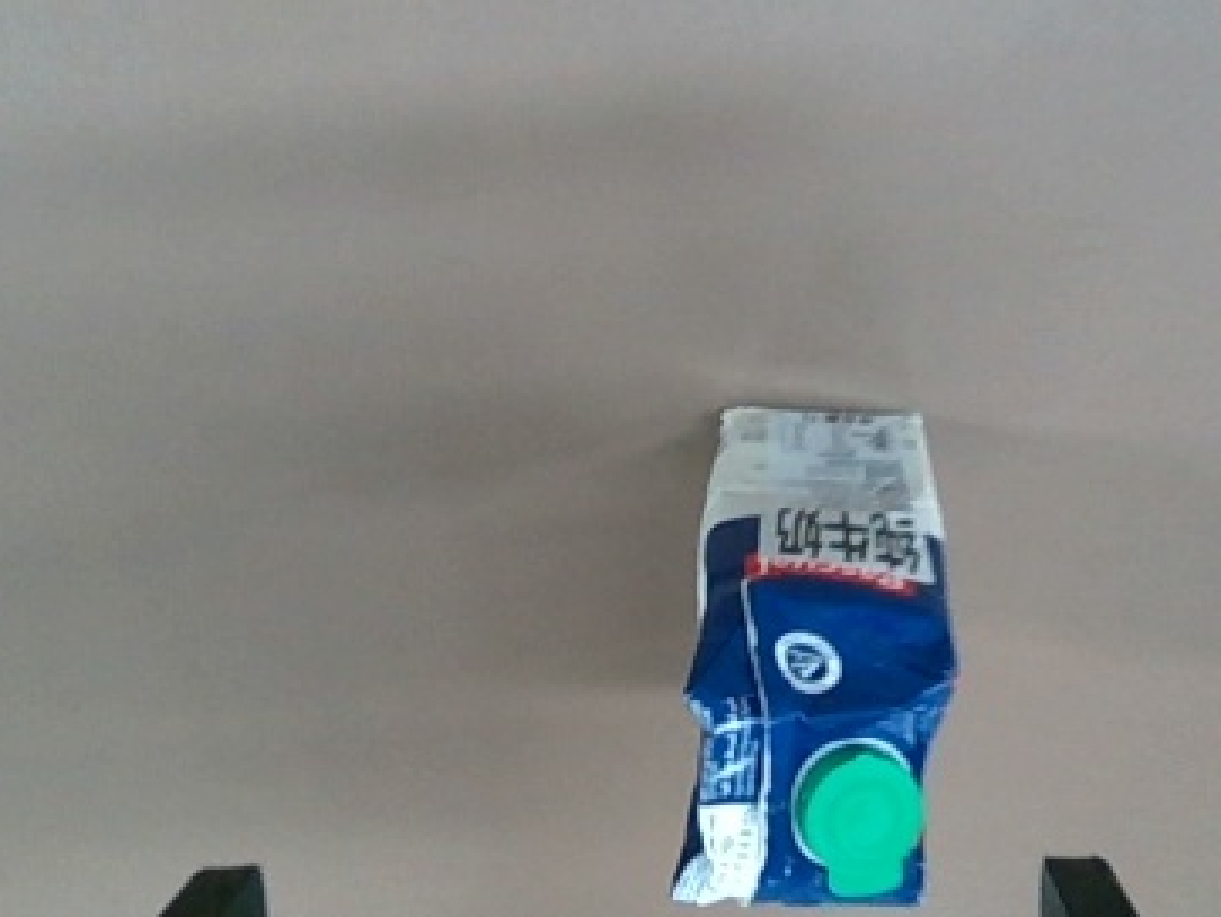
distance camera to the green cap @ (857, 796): 325mm
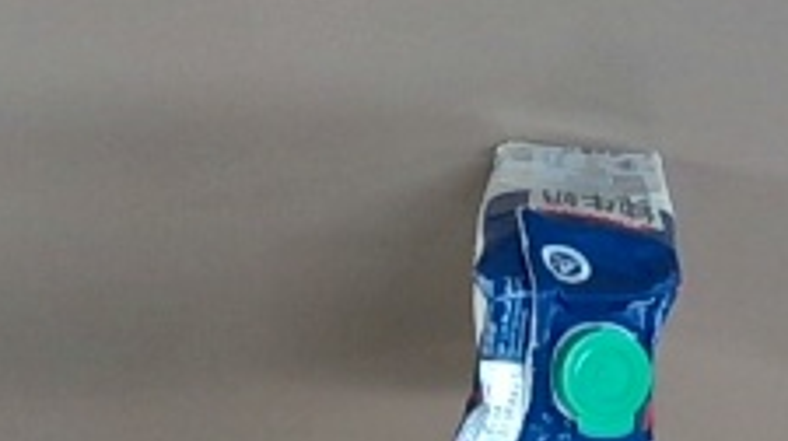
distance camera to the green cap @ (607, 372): 443mm
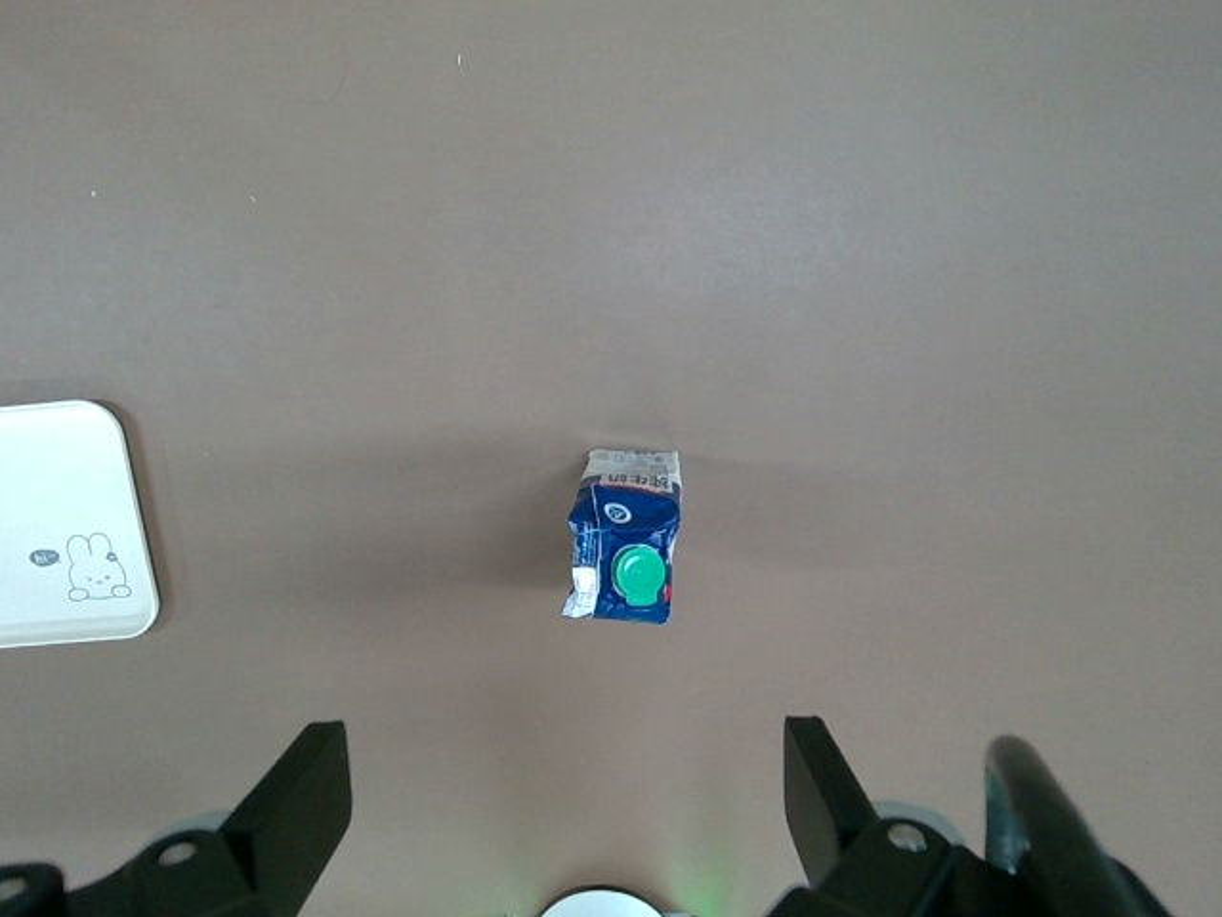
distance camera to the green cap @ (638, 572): 448mm
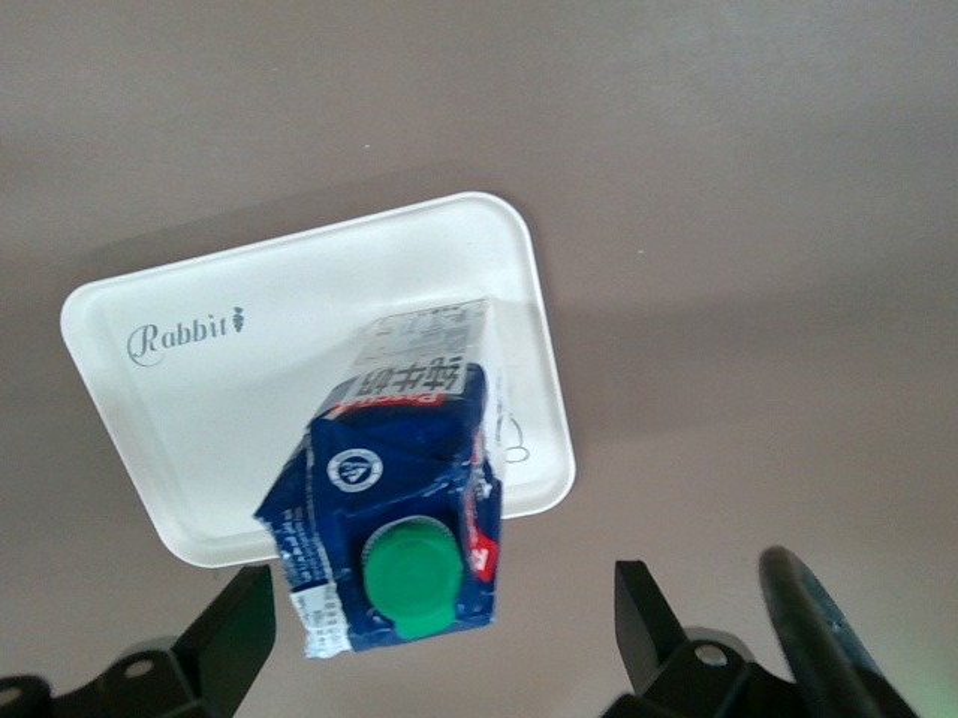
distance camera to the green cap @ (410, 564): 185mm
